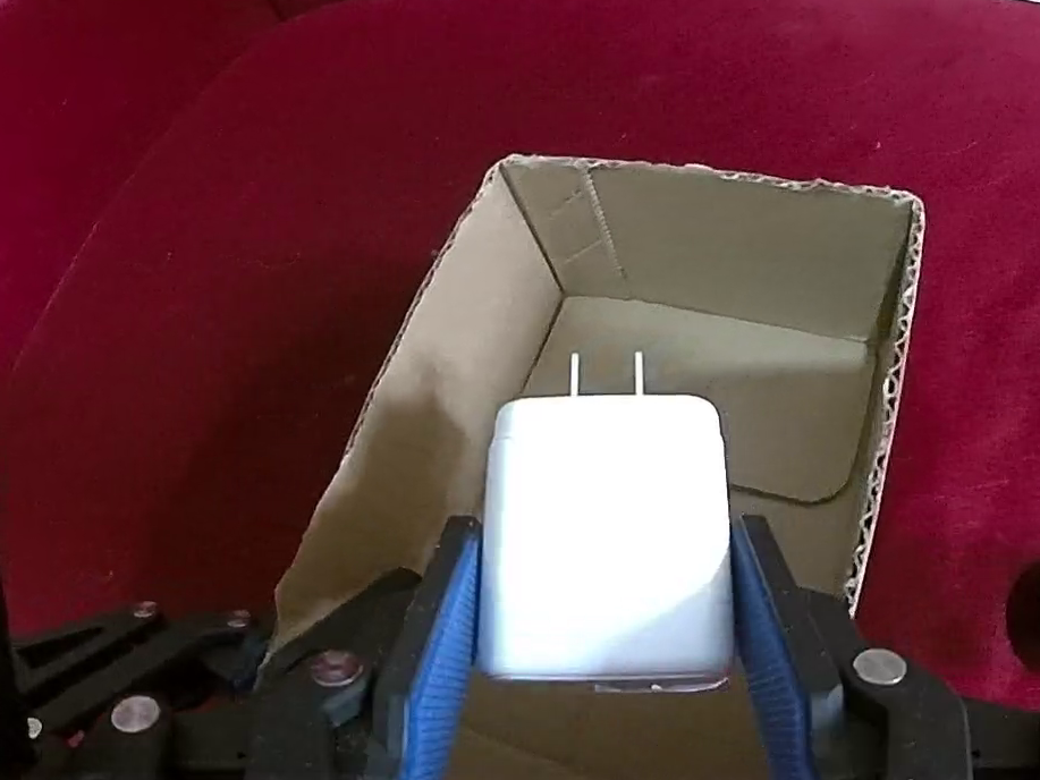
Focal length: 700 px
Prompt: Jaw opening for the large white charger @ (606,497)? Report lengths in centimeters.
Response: Roughly 4.0 centimeters

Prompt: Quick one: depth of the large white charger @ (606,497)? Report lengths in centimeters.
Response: Roughly 11.2 centimeters

